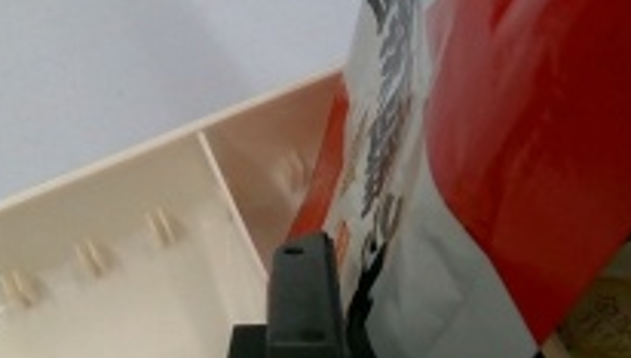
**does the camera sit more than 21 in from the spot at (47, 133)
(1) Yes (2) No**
(2) No

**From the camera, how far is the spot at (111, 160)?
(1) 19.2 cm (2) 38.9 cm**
(1) 19.2 cm

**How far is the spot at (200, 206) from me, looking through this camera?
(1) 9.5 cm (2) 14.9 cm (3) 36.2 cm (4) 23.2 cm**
(4) 23.2 cm

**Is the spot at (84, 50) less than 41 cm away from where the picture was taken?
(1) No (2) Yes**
(2) Yes

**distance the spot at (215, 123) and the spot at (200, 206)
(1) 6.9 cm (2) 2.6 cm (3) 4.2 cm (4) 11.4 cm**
(3) 4.2 cm

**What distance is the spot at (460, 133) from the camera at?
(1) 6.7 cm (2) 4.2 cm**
(1) 6.7 cm

